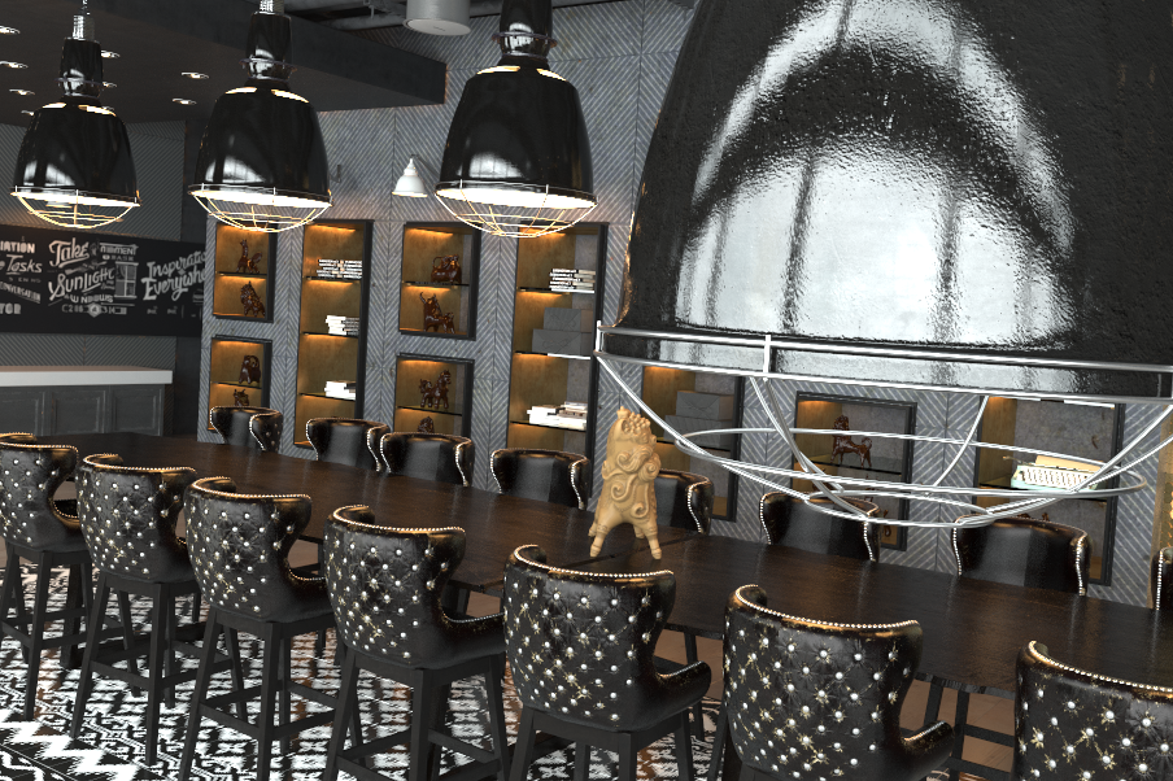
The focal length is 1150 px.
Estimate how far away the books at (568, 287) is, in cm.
799.0
